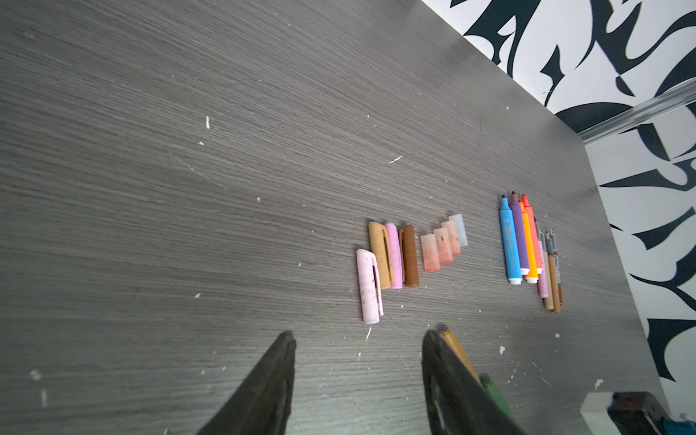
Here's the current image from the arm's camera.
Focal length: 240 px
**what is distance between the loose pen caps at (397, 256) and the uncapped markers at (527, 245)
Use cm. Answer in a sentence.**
distance from the loose pen caps at (397, 256) to the uncapped markers at (527, 245) is roughly 24.6 cm

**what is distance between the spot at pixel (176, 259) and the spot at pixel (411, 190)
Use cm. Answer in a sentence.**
distance from the spot at pixel (176, 259) to the spot at pixel (411, 190) is roughly 22.7 cm

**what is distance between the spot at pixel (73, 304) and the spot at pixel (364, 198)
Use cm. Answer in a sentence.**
distance from the spot at pixel (73, 304) to the spot at pixel (364, 198) is roughly 20.5 cm

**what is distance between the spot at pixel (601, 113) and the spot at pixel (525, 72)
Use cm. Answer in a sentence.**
distance from the spot at pixel (601, 113) to the spot at pixel (525, 72) is roughly 29.5 cm

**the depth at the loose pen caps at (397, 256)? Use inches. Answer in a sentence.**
The loose pen caps at (397, 256) lies at roughly 9.1 in from the camera.

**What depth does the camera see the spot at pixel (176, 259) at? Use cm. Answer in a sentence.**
The distance from the camera to the spot at pixel (176, 259) is 15.7 cm.

